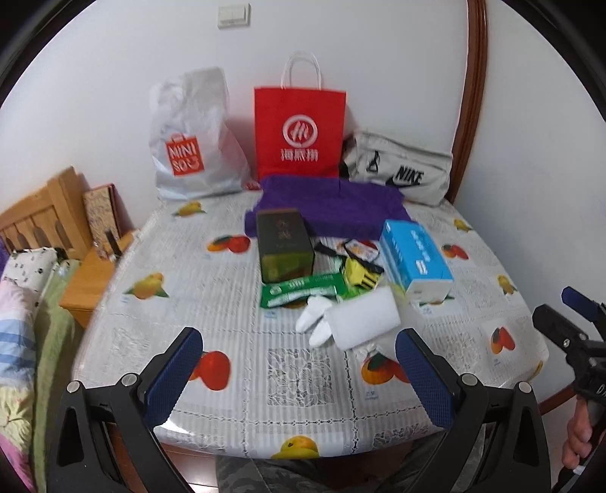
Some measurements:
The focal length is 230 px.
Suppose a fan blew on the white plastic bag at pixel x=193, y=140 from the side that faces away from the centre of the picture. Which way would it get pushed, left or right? Right.
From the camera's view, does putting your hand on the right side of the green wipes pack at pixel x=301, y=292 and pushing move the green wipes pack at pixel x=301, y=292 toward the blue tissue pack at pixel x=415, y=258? No.
